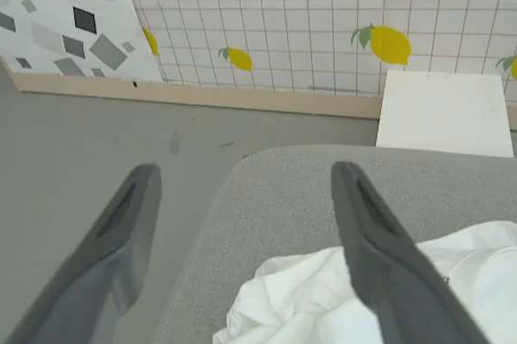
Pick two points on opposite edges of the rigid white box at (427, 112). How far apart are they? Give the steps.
Actual size: about 22.4 cm
Edges: (381, 110), (507, 116)
Apparent size = sqrt((507 - 381)^2 + (116 - 110)^2) = 126 px
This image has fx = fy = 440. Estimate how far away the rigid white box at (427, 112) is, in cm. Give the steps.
Distance = focal length * actual size / apparent size = 440 * 22.4 / 126 = 78.2 cm
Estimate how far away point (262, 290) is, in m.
0.323
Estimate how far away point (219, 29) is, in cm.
101.5
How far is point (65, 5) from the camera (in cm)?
110.3
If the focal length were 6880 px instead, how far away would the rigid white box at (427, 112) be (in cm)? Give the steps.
Distance = focal length * actual size / apparent size = 6880 * 22.4 / 126 = 1223.1 cm
